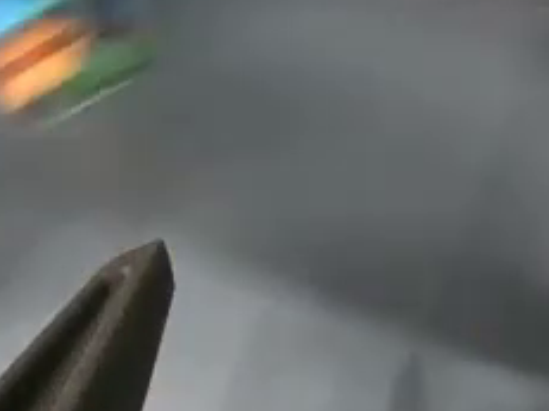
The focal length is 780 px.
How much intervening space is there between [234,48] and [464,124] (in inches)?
4.92

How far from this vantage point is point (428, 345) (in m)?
0.303

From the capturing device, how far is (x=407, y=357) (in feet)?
0.990

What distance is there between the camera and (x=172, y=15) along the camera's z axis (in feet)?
1.398

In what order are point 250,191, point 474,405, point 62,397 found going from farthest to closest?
point 250,191 → point 474,405 → point 62,397

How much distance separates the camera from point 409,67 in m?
0.377

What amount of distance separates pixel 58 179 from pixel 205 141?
6.7cm

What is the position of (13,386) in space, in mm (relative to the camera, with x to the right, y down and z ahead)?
(-29, 21, 93)

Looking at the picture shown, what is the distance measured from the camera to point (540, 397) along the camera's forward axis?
28.3 cm

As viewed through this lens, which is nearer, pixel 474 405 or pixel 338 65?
pixel 474 405

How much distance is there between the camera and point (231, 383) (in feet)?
1.002

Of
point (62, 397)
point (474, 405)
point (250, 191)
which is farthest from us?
point (250, 191)

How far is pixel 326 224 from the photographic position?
1.129 ft

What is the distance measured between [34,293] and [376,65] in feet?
0.604

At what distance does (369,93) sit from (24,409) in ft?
1.002

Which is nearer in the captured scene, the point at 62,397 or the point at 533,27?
the point at 62,397

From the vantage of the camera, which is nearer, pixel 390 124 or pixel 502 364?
pixel 502 364

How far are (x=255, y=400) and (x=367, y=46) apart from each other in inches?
7.24

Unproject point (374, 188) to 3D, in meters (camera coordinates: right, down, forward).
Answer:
(0.045, -0.007, 0.350)

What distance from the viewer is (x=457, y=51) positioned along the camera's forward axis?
1.191 ft

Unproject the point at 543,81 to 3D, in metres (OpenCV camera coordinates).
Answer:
(0.115, -0.053, 0.329)

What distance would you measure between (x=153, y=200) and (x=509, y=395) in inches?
6.95

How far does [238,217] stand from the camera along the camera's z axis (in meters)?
0.352
